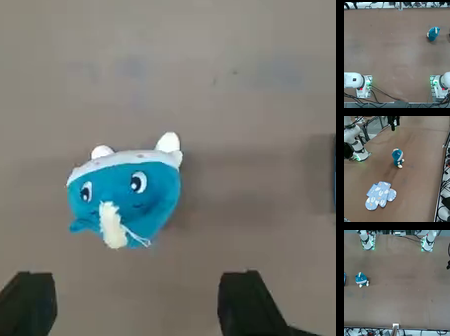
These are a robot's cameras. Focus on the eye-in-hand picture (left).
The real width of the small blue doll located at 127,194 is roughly 13.6 centimeters.
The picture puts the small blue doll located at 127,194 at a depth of 41.9 centimeters.
